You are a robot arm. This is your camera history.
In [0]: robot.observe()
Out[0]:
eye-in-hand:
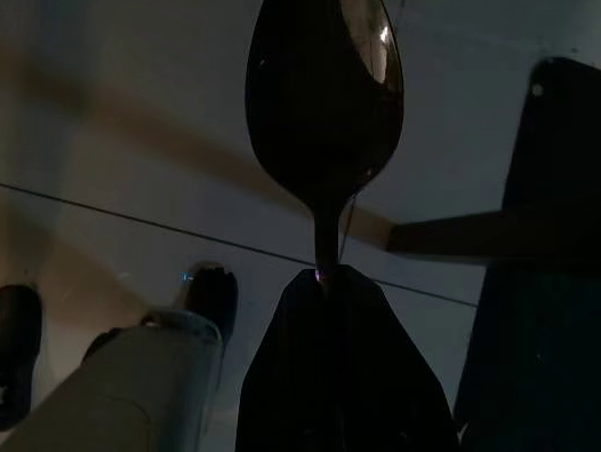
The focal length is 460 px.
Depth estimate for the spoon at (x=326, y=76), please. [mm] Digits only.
108

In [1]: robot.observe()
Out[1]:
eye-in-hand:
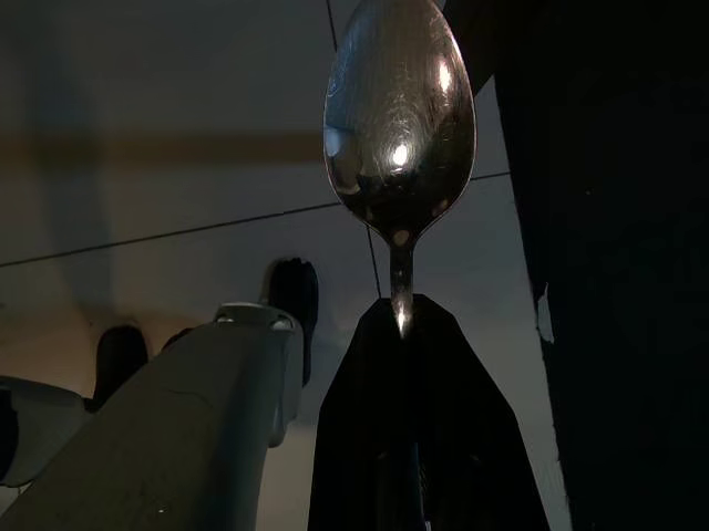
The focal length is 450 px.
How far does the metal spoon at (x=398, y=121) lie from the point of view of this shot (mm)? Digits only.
106

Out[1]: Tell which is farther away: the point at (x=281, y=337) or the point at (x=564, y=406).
point at (x=564, y=406)

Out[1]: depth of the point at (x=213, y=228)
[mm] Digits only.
656

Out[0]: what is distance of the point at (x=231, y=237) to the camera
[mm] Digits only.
654

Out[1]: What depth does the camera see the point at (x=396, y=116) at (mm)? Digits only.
106

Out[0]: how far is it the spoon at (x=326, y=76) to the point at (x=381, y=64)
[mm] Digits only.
13

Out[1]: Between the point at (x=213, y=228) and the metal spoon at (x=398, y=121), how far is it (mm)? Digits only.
592

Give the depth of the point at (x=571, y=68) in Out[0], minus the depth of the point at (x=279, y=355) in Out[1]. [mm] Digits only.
441

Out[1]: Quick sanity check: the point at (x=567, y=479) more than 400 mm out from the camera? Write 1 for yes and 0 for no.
1

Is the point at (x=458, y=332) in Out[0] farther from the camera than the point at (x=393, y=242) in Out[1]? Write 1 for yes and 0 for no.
1

